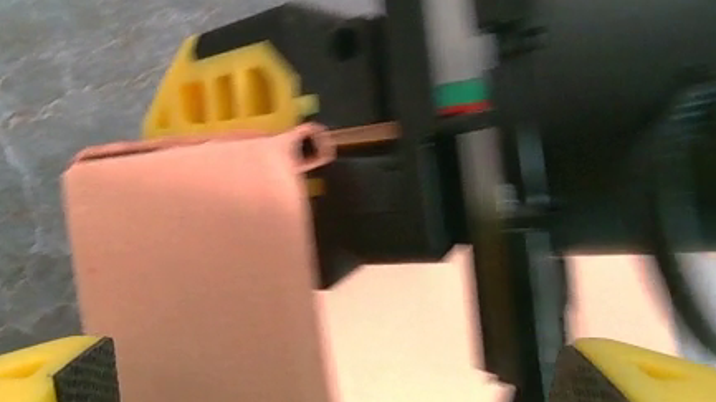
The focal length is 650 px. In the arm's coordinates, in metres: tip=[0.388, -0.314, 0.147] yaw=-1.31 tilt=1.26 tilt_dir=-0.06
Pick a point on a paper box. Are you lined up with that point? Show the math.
Paper box: pixel (207, 325)
Where the gripper would land if it went straight down: (295, 383)
Gap right in the image ~ -0.012 m
Gap up in the image ~ 0.009 m
Image right, in the arm's axes = (cos(yaw), sin(yaw)) = (cos(-1.31), sin(-1.31)) = (0.258, -0.966)
Image up, in the arm's axes = (-sin(yaw), cos(yaw)) = (0.966, 0.258)
Move = gap right * image right + gap up * image up = -0.012 * (0.258, -0.966) + 0.009 * (0.966, 0.258) = (0.006, 0.014) m
Target = tip + move = (0.388, -0.314) + (0.006, 0.014) = (0.394, -0.300) m
Length of the move = sqrt(0.006**2 + 0.014**2) = 0.015 m
Lined up (within 0.02 m)? 0.015 < 0.02, so yes
